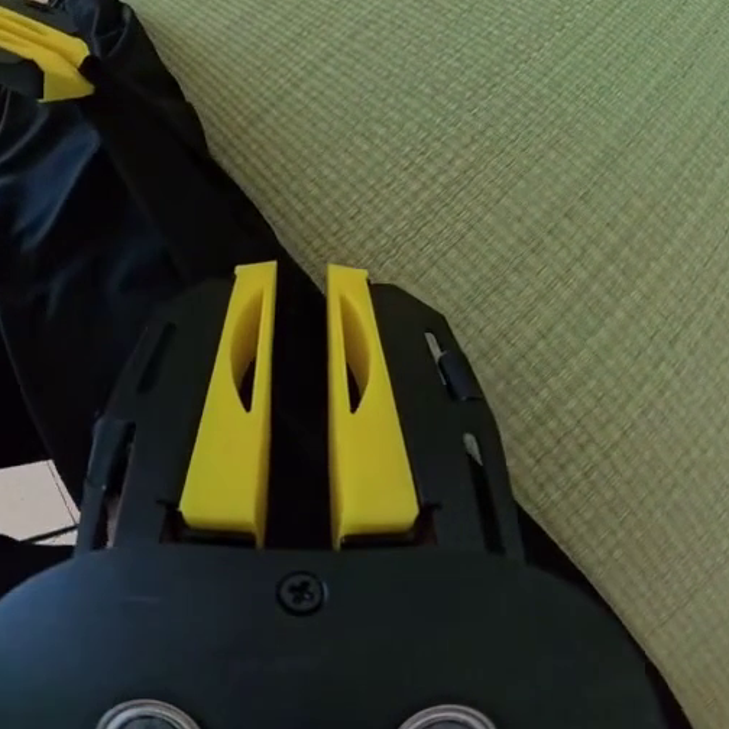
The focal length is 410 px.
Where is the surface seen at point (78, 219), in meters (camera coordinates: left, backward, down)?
(0.230, -0.261, -0.110)

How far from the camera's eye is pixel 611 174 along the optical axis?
230mm

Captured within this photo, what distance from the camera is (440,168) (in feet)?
0.837

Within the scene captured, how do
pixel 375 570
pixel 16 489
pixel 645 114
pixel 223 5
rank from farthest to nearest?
pixel 16 489
pixel 223 5
pixel 645 114
pixel 375 570

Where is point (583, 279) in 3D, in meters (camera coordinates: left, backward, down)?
(-0.138, -0.235, -0.047)

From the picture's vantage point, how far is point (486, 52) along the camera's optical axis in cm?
24.8

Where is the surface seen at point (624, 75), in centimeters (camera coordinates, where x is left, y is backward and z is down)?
(-20.8, -22.5, -20.1)

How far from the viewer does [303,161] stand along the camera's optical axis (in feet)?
0.906

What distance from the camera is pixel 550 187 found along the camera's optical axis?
0.786 feet

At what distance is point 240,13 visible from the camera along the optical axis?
0.968 feet

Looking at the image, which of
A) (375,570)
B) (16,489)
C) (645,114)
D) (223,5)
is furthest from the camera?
(16,489)

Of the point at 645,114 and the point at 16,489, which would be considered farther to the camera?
the point at 16,489

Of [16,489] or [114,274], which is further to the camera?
[16,489]

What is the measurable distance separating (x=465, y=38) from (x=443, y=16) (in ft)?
0.105

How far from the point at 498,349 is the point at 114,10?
53.7cm

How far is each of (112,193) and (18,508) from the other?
56.71 inches

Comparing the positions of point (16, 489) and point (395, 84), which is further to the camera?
point (16, 489)

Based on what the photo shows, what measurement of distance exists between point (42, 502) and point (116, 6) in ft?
4.585

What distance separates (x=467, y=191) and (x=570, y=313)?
4.02 inches

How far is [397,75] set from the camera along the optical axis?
0.863 ft

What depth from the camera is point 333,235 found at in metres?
0.268

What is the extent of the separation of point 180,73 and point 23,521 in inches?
59.60

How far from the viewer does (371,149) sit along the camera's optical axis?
266 millimetres
